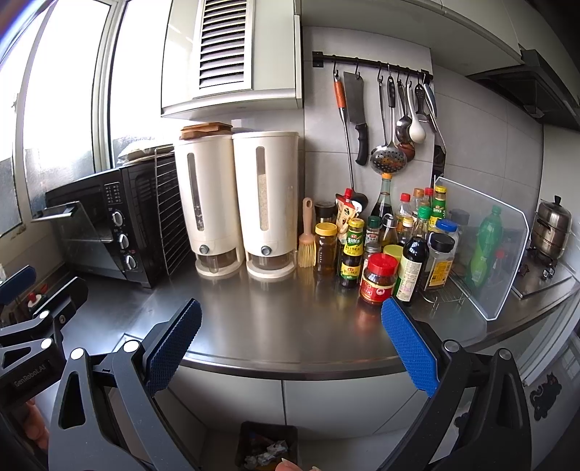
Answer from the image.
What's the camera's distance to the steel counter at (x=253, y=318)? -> about 479 millimetres
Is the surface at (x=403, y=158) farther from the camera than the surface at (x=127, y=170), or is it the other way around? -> the surface at (x=403, y=158)
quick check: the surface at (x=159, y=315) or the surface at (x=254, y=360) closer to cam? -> the surface at (x=254, y=360)
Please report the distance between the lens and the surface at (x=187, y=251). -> about 750 millimetres
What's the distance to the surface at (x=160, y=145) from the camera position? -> about 524 millimetres
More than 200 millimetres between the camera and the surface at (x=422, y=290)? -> yes
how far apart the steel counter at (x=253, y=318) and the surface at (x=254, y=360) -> about 118 millimetres
